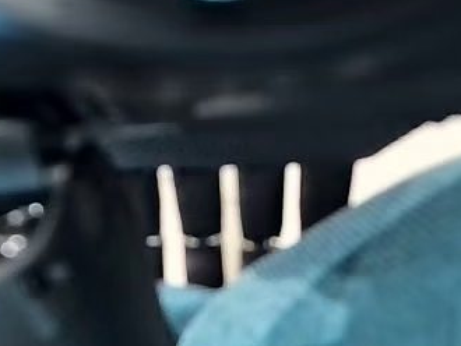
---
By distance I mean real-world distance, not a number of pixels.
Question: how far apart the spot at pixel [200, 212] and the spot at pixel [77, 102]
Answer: Looks like 8.9 cm.

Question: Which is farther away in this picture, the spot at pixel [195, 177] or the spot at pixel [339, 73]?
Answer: The spot at pixel [195, 177] is the more distant one.

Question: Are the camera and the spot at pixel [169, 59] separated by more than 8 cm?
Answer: Nope.

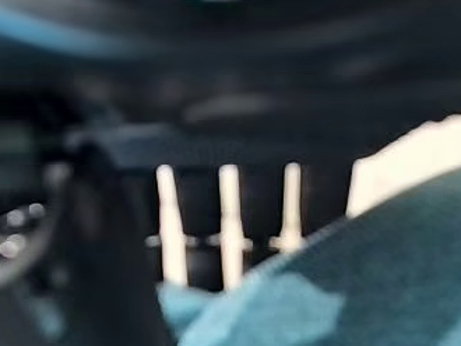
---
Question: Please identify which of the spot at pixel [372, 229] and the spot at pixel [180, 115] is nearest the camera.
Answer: The spot at pixel [180, 115] sits closer.

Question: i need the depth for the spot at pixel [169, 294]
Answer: Roughly 12.4 cm.

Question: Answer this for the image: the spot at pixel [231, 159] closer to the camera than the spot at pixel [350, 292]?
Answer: Yep.

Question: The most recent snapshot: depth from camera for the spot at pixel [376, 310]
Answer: Maybe 9.1 cm.

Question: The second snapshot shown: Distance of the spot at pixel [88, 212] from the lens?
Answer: Looks like 6.4 cm.

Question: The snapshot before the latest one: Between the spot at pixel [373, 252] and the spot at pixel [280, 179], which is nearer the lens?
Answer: The spot at pixel [373, 252], it seems.

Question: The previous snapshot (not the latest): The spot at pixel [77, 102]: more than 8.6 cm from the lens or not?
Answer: Nope.

